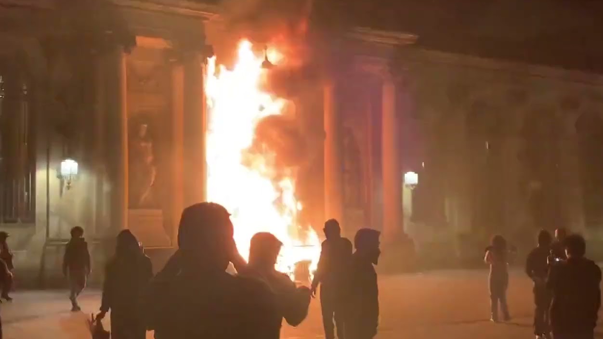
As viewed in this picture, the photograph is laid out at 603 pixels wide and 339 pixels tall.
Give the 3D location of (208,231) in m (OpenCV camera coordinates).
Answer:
(-0.37, 0.25, 2.71)

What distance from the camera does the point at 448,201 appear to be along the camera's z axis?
83.4 ft

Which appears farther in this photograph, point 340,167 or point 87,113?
point 340,167

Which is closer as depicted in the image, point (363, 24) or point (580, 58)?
point (363, 24)

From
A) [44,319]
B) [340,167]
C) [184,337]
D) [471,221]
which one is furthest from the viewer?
[471,221]

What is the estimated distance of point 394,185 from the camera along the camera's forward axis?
75.3ft

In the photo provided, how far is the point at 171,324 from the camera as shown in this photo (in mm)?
2745

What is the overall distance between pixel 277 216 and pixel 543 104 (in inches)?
555

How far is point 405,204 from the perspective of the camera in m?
24.1

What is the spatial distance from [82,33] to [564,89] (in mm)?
19812

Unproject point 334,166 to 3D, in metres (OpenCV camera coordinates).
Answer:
(1.04, -0.10, 21.80)

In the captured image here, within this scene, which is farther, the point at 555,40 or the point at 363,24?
the point at 555,40

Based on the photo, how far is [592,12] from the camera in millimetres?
30550

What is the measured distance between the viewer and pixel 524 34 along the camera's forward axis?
1113 inches

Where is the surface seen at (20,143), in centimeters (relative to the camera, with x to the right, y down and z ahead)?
(-741, -69, 1789)

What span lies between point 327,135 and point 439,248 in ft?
20.5

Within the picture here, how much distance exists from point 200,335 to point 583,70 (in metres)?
29.1

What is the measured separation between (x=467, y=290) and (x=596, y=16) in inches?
757

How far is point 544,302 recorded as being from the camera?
9337mm

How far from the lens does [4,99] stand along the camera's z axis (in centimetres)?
1778

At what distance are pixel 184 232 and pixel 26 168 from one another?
54.7 ft

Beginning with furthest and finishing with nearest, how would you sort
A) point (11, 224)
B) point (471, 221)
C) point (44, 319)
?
point (471, 221)
point (11, 224)
point (44, 319)

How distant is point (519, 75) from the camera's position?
26.8m
